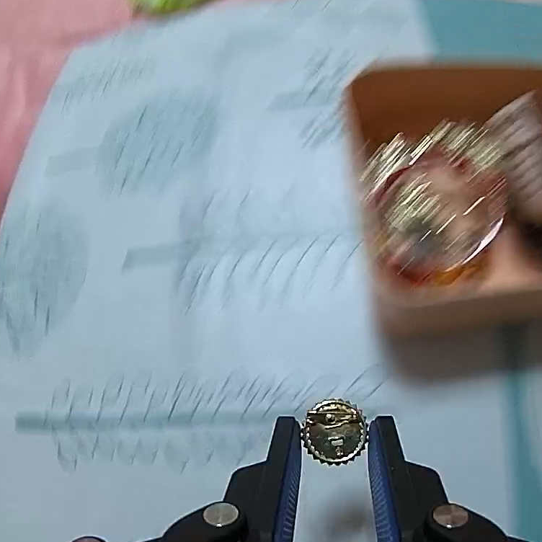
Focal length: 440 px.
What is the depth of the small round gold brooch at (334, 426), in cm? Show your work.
True span ≈ 2.0 cm
Edges: (334, 398), (334, 465)
Span in the image = 465 - 398 = 67 px
Depth = focal length × true span / span in the image = 440 × 2.0 / 67 = 13.1 cm
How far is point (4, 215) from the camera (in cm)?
23.9
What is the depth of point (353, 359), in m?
0.195
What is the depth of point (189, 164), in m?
0.238
